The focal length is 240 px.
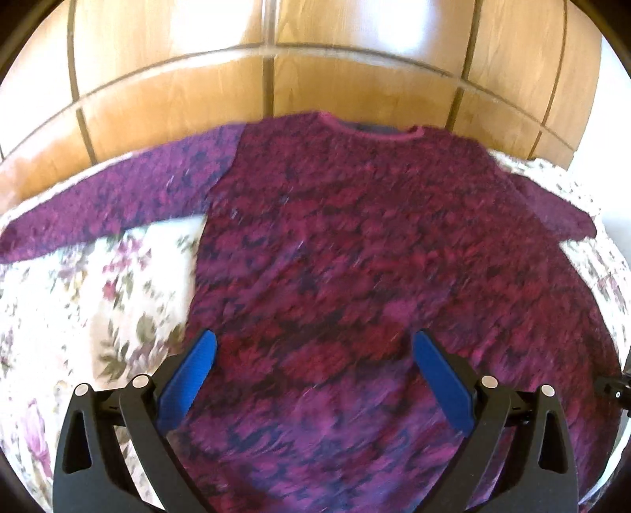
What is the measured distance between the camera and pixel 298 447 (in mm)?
89

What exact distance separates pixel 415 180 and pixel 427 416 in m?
0.214

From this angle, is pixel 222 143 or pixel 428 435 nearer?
pixel 428 435

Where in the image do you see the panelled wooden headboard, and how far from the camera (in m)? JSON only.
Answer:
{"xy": [275, 79], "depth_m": 0.314}

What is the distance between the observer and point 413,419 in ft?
0.318

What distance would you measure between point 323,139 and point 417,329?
225mm

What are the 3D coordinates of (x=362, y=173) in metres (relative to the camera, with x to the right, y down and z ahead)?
(0.046, -0.086, 0.223)

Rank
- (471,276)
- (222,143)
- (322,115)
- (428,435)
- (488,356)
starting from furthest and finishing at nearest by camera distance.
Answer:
(322,115), (222,143), (471,276), (488,356), (428,435)

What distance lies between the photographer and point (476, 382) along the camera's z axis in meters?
0.064

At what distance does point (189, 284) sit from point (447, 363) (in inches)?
6.31

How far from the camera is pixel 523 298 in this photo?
0.489ft

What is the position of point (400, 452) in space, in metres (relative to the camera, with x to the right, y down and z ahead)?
(0.042, 0.093, 0.088)

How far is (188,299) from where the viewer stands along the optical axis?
148 millimetres

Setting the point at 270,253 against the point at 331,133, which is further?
the point at 331,133

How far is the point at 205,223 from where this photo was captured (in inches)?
7.56

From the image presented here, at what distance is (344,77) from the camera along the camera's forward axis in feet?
1.068

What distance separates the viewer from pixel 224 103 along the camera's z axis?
32.9 centimetres

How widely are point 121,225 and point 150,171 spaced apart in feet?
0.240
